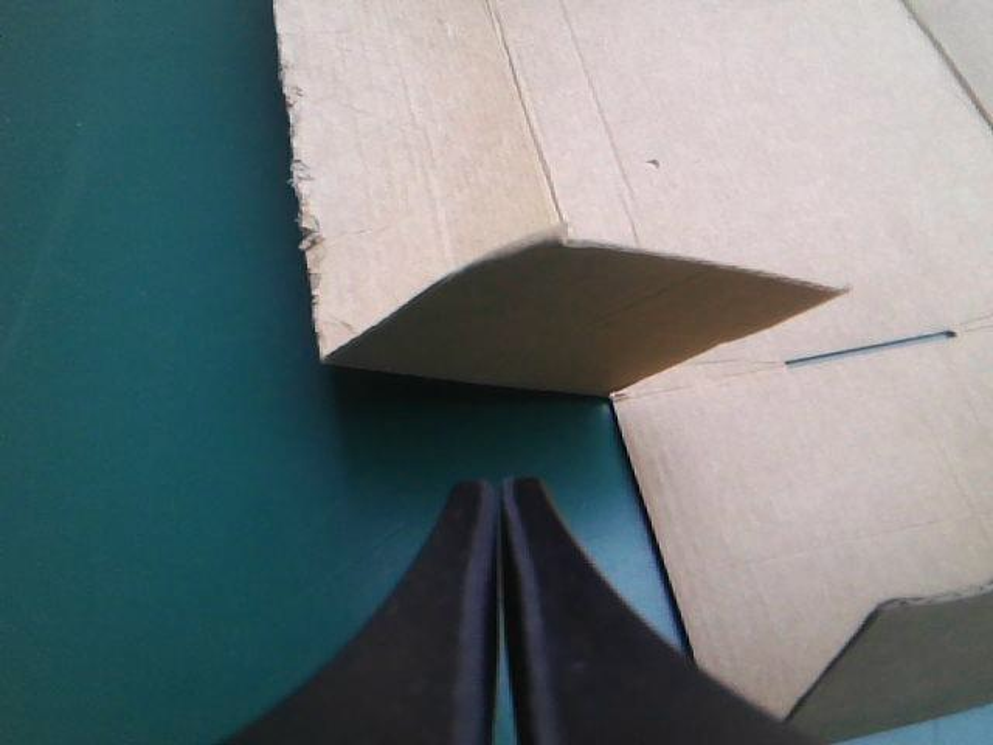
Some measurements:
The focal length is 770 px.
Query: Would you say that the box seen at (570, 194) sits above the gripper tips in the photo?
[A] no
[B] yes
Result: B
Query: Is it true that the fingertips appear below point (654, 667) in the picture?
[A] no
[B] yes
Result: A
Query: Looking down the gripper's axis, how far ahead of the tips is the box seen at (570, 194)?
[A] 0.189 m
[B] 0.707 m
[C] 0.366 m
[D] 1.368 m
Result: A
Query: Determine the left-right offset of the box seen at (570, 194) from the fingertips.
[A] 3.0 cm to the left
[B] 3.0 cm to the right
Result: B
